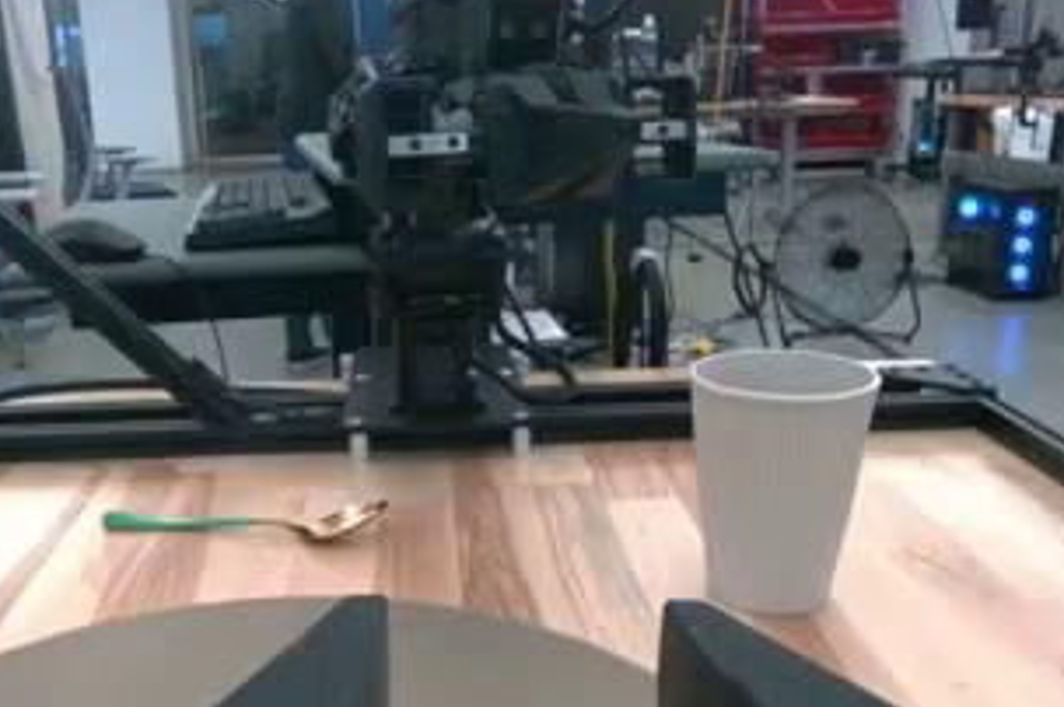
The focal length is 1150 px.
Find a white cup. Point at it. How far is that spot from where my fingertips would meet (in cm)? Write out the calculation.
Where the fingertips would meet: pixel (532, 643), depth ≈ 10.9 cm
White cup: pixel (778, 404), depth ≈ 47.5 cm
Forward = object depth − fingertip depth = 47.5 − 10.9 = 36.6 cm
Right of the fingertips ≈ 13.8 cm
Down from the fingertips ≈ -3.7 cm
Straight-line distance = √(forward² + right² + down²) = √(36.6² + 13.8² + (-3.7)²) = 39.3 cm
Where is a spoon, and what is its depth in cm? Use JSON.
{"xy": [320, 530], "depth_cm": 63.3}
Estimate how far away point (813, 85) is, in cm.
488.3
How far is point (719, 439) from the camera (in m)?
0.502
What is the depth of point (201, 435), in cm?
76.5
